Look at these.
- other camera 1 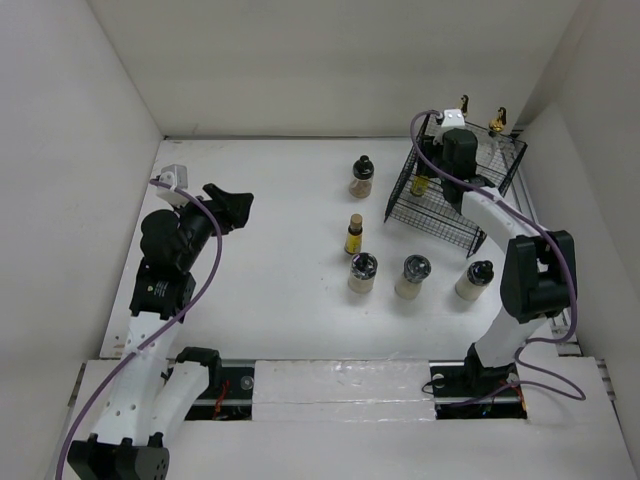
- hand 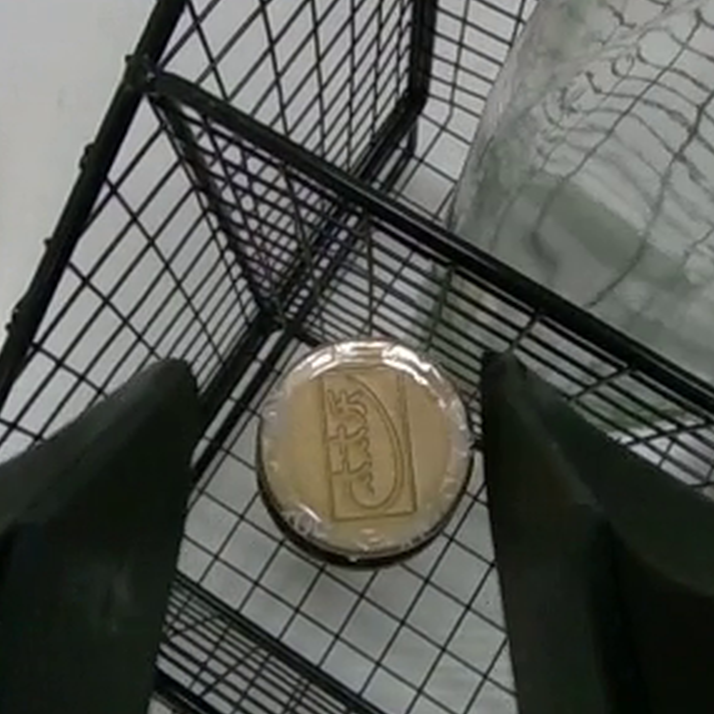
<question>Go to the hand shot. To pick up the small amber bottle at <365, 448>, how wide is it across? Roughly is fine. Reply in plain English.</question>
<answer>Best guess: 27mm.</answer>
